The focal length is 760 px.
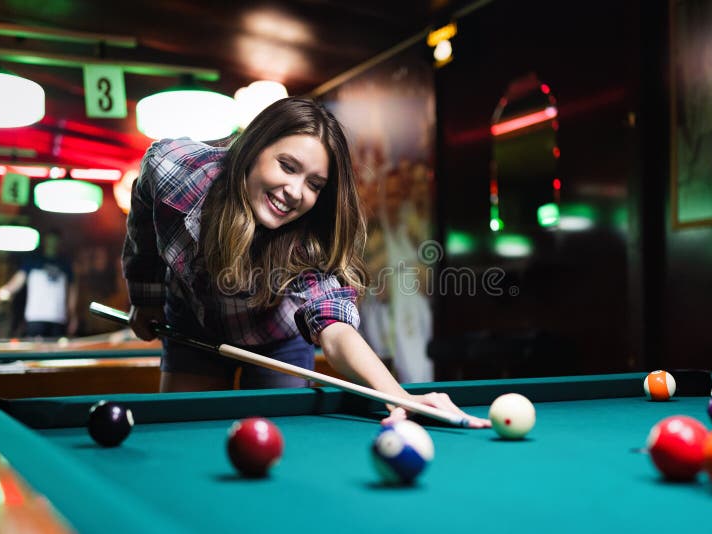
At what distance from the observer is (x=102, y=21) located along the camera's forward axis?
5302 mm

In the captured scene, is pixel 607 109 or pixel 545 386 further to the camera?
pixel 607 109

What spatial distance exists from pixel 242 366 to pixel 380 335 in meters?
4.06

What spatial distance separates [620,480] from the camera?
984 millimetres

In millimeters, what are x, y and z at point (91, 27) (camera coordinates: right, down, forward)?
(-1880, -1703, 5413)

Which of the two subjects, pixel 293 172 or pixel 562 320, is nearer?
pixel 293 172

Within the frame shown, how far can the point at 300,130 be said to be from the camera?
2122mm

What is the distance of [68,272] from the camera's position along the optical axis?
741 cm

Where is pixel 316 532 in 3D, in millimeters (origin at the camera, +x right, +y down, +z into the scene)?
(-38, 256, 730)

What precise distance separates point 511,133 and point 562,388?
121 inches

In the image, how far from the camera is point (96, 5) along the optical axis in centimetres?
497

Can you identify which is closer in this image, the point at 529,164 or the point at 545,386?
the point at 545,386

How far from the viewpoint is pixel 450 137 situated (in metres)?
5.39

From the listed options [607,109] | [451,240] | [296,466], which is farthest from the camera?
[451,240]

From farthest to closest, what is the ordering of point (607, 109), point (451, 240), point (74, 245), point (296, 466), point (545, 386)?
1. point (74, 245)
2. point (451, 240)
3. point (607, 109)
4. point (545, 386)
5. point (296, 466)

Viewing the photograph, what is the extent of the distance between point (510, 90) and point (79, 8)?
287 cm

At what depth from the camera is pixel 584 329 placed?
4.06 metres

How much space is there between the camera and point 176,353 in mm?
2418

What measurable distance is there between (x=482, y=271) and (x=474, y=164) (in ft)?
2.42

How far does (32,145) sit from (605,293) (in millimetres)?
8247

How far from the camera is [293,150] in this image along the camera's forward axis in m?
2.10

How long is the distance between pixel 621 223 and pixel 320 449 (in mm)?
2982

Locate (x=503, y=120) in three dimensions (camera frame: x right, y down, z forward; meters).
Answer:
(0.94, -0.94, 4.83)
